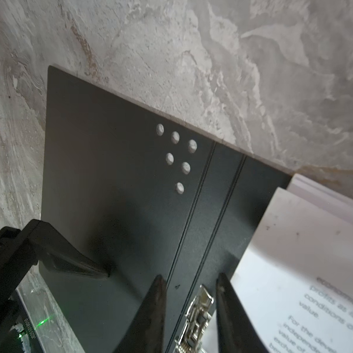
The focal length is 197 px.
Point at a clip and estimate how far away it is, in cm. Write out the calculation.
Pixel: (198, 308)
Edge pixels: (186, 318), (208, 324)
Size in pixels = √((208 - 186)² + (324 - 318)²) = 23 px
Physical size ≈ 1.6 cm
Distance = focal length × physical size / size in pixels = 197 × 1.6 / 23 = 13.7 cm
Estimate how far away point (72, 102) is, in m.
0.21
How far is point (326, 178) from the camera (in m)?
0.09
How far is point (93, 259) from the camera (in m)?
0.22
